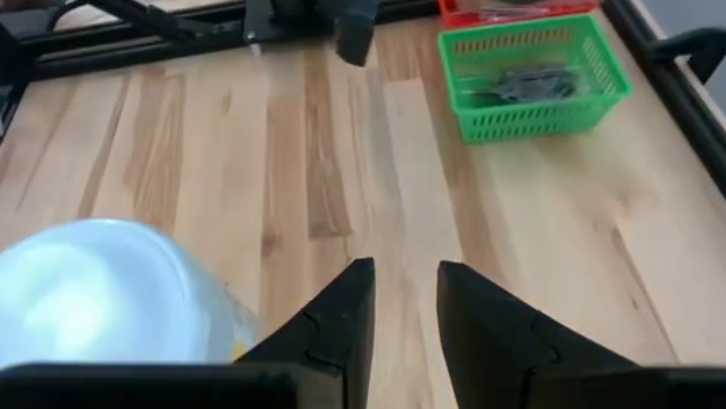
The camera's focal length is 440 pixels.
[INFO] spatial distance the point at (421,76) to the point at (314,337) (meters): 0.461
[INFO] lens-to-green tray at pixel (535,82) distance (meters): 0.390
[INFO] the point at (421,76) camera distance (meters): 0.491
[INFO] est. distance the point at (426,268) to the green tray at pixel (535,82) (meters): 0.193
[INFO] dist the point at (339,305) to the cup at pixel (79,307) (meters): 0.120
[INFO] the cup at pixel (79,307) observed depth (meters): 0.151
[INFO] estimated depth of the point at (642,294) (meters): 0.336
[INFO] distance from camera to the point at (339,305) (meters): 0.078
